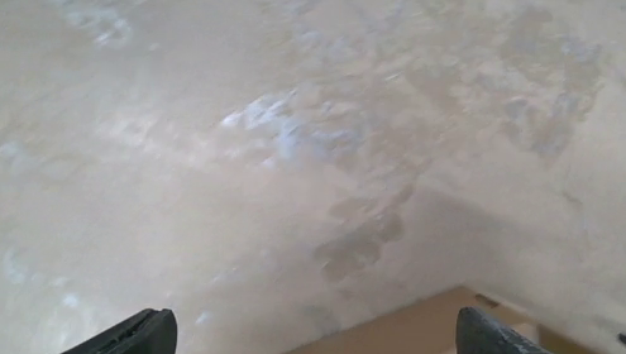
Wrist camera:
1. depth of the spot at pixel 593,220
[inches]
about 13.5 inches
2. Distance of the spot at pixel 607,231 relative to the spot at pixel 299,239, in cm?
about 20.3 centimetres
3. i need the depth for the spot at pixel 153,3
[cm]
about 30.8 centimetres
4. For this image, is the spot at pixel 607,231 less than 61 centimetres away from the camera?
yes
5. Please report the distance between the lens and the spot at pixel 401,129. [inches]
about 12.8 inches
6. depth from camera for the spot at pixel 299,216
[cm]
about 32.2 centimetres
